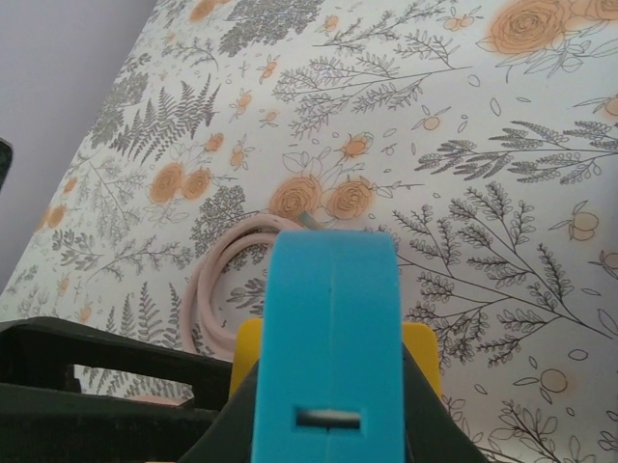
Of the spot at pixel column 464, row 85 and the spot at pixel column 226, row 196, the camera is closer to the spot at pixel column 464, row 85.
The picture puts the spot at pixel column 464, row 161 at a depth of 8.8 inches.
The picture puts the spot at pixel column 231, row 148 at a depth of 13.2 inches.
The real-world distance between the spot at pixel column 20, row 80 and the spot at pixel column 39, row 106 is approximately 1.3 inches.
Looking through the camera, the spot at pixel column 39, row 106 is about 19.6 inches away.
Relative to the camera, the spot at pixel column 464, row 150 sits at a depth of 8.9 inches.
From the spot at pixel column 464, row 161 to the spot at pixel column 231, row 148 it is 7.3 inches.
